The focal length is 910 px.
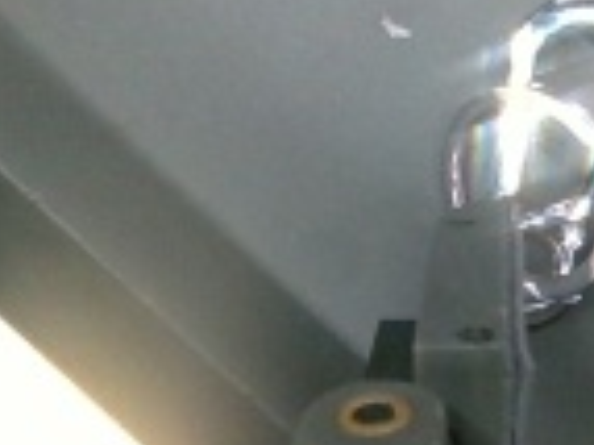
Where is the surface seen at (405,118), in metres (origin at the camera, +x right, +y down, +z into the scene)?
(0.017, -0.016, 0.135)

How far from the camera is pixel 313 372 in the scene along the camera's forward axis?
0.141 m

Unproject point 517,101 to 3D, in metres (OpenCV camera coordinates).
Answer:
(0.032, -0.017, 0.127)

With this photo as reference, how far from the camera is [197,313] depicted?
145 millimetres

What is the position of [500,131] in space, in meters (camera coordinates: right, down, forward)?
(0.029, -0.013, 0.124)

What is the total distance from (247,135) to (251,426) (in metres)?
0.044

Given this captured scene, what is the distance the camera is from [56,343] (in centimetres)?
13.0

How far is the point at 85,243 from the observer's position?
14.9 centimetres

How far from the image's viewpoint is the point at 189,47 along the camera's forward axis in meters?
0.143

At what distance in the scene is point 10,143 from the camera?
150 mm

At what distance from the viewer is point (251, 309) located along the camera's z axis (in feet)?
0.468

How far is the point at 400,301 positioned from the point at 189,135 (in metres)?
0.041

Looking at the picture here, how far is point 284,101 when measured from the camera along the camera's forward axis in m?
0.140

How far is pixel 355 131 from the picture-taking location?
13.7 cm
